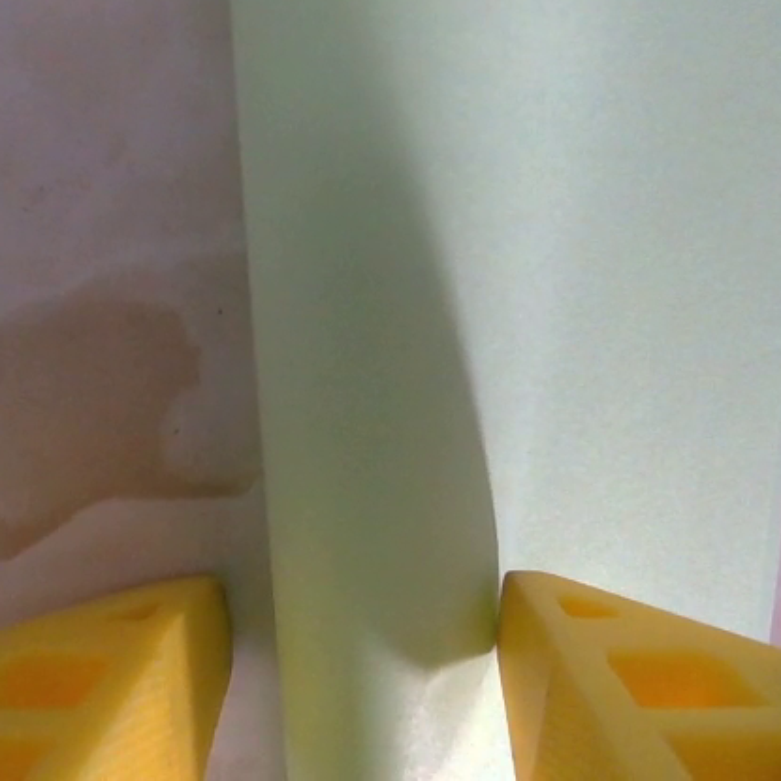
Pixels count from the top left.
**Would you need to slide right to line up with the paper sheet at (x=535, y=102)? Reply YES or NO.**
YES

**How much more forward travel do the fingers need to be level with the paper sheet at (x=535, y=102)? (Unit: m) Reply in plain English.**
Only counting the approach direction, the paper sheet at (x=535, y=102) is forward of the fingertip plane by 0.024 metres.

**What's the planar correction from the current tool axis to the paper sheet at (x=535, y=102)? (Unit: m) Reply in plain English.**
The alignment correction needed for the paper sheet at (x=535, y=102) in the tool frame is 0.021 metres to the right and 0.058 metres up.

